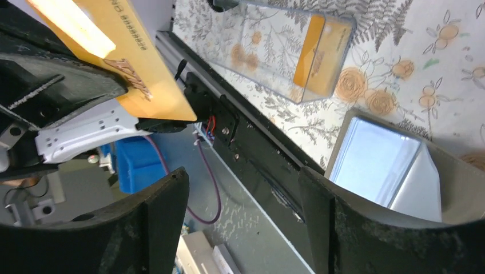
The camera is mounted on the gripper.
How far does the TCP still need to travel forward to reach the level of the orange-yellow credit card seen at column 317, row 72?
Roughly 18.3 centimeters.
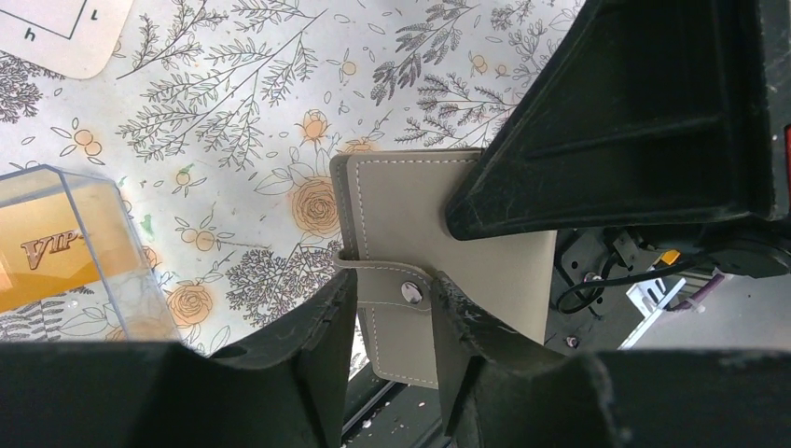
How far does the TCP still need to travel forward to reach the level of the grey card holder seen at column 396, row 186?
Roughly 2.3 centimeters.
